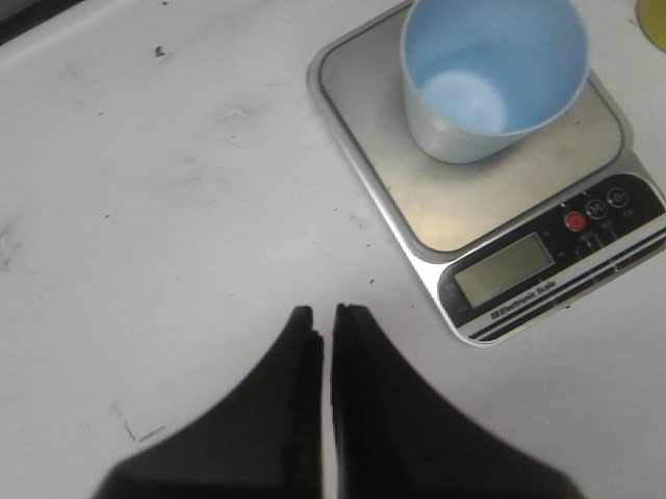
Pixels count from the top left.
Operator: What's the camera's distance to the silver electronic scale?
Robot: 11.6 inches
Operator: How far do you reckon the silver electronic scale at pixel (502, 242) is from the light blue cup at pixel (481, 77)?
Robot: 3.7 inches
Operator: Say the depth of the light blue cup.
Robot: 11.5 inches
